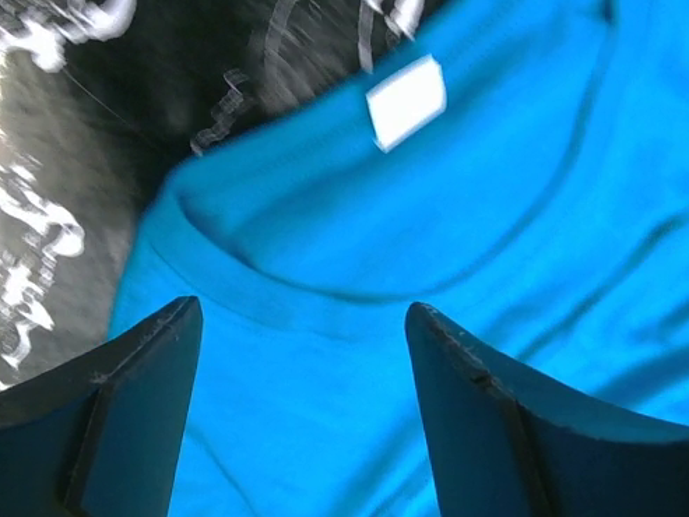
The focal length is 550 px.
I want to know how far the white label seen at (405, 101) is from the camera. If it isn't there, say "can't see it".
About 183 millimeters

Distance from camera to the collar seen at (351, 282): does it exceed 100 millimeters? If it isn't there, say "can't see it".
Yes

